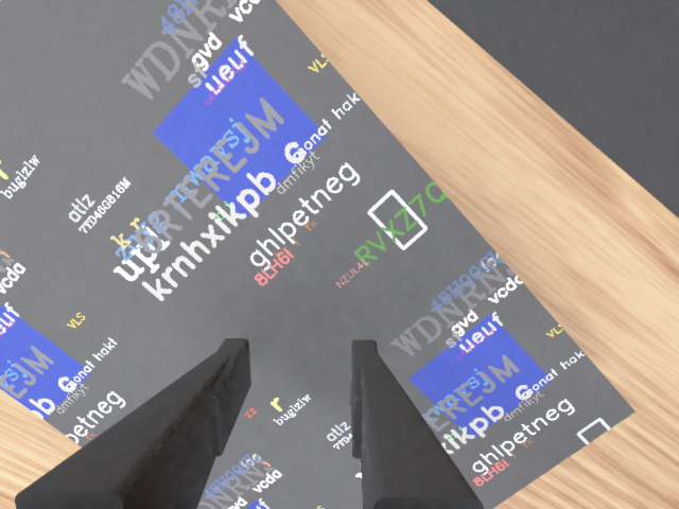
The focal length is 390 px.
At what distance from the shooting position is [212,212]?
0.413ft

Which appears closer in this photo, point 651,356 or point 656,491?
point 651,356

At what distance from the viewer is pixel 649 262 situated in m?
0.162

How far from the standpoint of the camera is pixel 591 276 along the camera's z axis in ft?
0.537

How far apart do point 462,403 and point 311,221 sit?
8.9 centimetres

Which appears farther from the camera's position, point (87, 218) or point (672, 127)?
point (672, 127)

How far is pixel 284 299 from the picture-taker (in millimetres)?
134

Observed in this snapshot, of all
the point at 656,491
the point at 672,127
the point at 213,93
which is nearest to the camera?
the point at 213,93

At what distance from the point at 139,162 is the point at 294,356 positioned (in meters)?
0.082

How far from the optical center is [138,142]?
120 millimetres

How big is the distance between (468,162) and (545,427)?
106 mm

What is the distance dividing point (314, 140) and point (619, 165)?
0.396 feet

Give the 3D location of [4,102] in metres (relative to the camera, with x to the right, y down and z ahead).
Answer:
(-0.100, -0.045, 0.116)

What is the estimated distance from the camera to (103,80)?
0.115m

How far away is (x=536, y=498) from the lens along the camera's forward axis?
19.7 centimetres

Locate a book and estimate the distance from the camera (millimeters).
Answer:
(264, 238), 128 millimeters

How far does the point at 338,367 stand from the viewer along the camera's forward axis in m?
0.142

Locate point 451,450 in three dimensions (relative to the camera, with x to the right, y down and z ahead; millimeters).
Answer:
(44, 77, 152)
